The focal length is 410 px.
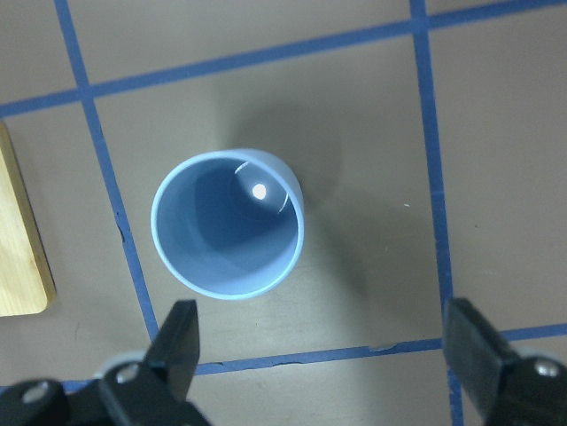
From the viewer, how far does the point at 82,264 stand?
33.7cm

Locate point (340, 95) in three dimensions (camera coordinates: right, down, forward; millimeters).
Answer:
(34, -80, 286)

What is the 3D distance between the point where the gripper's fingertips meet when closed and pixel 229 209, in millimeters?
163

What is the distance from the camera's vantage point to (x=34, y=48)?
0.977ft

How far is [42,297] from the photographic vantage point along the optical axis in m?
0.34

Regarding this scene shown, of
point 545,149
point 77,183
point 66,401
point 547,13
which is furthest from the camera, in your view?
point 77,183

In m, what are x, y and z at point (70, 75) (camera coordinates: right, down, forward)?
(-0.160, -0.098, 0.300)

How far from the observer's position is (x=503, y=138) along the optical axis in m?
0.28

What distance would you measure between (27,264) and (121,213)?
0.295 feet

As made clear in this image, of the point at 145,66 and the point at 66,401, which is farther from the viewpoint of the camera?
the point at 145,66

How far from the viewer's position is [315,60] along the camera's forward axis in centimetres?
28.2

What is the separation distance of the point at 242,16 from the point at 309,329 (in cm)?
23.7

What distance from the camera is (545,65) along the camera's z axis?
10.61 inches

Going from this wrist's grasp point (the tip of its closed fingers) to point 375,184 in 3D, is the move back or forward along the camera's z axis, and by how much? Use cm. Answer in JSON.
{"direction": "forward", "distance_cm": 14.0}

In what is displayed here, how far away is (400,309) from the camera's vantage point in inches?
12.63

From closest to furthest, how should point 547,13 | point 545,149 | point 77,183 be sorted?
point 547,13, point 545,149, point 77,183

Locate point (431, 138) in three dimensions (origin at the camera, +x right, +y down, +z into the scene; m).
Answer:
(0.097, -0.051, 0.288)

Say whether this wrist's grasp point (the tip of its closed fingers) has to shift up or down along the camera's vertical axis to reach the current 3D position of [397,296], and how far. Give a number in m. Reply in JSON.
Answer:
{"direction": "down", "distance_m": 0.027}

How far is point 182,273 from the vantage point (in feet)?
0.76

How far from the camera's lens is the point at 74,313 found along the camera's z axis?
350 mm

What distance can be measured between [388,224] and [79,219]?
24.0 centimetres

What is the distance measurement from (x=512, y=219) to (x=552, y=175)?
4.0cm

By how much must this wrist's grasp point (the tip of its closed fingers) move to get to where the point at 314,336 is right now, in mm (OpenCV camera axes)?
(8, 62, 174)

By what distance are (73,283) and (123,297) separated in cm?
4.3

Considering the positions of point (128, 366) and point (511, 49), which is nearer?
point (128, 366)

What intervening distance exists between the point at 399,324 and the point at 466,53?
0.20 m
